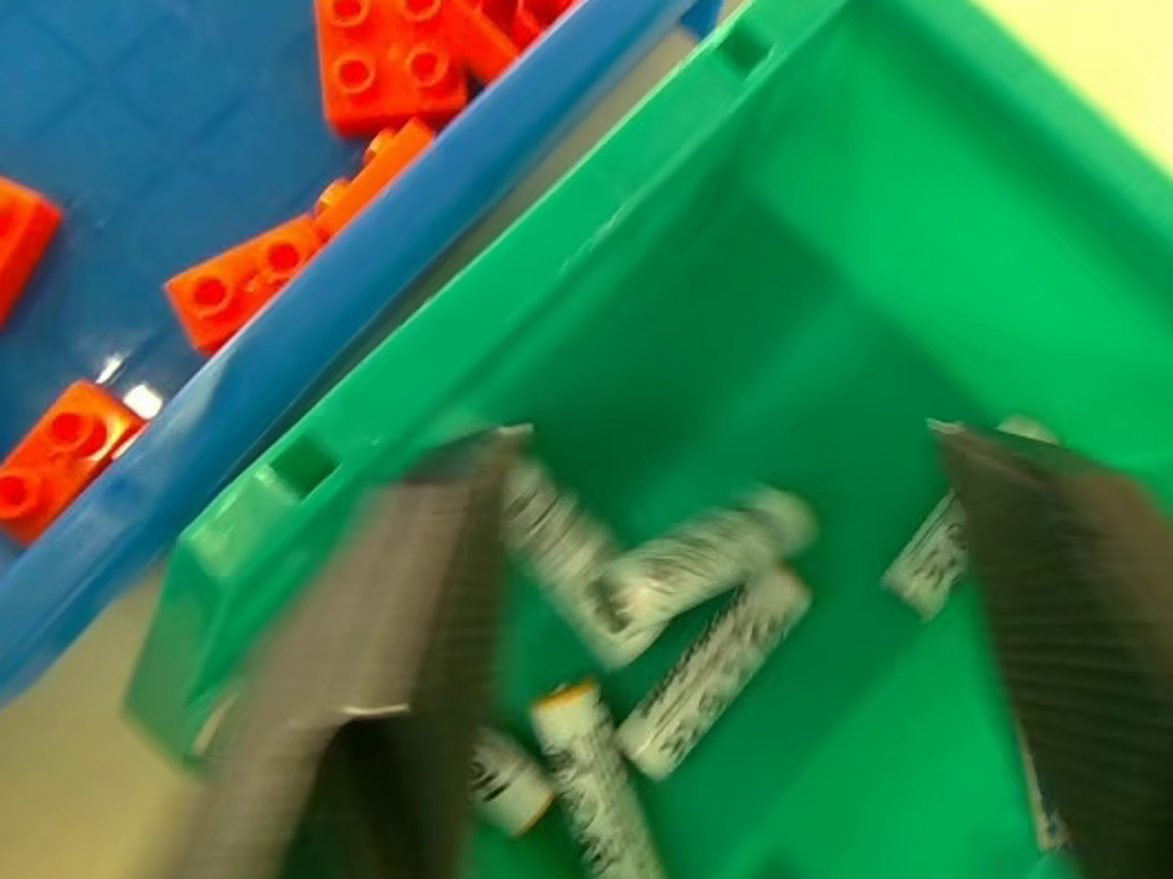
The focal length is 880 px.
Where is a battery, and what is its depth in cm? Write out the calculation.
Location: (617, 855)
Endpoints: (570, 823), (635, 799)
Apparent size = √((635 - 570)² + (823 - 799)²) = 69 px
Physical size ≈ 1.4 cm
Distance from the camera = focal length × physical size / apparent size = 880 × 1.4 / 69 = 17.9 cm
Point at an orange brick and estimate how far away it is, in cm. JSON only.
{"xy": [83, 432], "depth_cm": 17.0}
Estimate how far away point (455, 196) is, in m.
0.126
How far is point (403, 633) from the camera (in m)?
0.063
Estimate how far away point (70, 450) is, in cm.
16.7
